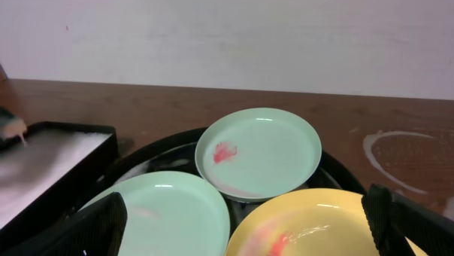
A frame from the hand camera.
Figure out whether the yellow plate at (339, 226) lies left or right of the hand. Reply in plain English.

Right, as far as I can tell.

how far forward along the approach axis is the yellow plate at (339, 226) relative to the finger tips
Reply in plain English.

117 mm forward.

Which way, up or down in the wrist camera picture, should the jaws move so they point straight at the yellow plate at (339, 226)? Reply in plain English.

Looks like down.

